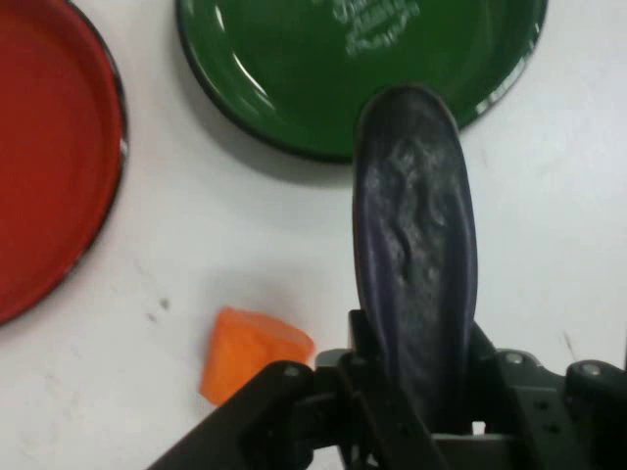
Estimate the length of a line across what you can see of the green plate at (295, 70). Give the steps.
Actual span ≈ 18.3 cm
Edge pixels: (199, 81), (515, 81)
Span in the image = 515 − 199 = 316 px
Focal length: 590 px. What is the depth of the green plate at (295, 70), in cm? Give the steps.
Distance = focal length × actual span ÷ span in the image = 590 × 18.3 ÷ 316 = 34.2 cm
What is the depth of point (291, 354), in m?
0.306
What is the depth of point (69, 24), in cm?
37.2
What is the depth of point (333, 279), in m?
0.358
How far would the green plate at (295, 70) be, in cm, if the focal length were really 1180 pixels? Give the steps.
Distance = focal length × actual span ÷ span in the image = 1180 × 18.3 ÷ 316 = 68.3 cm
